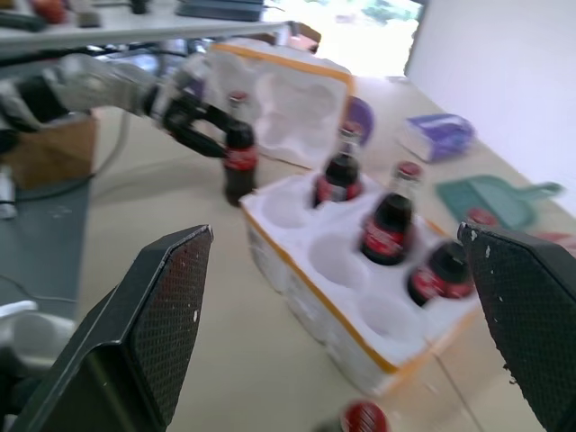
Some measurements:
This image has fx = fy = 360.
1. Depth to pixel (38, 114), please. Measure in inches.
Looks like 17.2 inches.
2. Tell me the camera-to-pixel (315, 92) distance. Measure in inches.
21.6 inches.
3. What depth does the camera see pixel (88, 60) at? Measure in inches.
Approximately 17.5 inches.
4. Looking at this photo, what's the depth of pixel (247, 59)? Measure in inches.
That's 21.9 inches.
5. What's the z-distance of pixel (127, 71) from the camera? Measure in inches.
18.0 inches.
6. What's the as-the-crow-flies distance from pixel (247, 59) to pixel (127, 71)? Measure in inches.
Just about 7.3 inches.
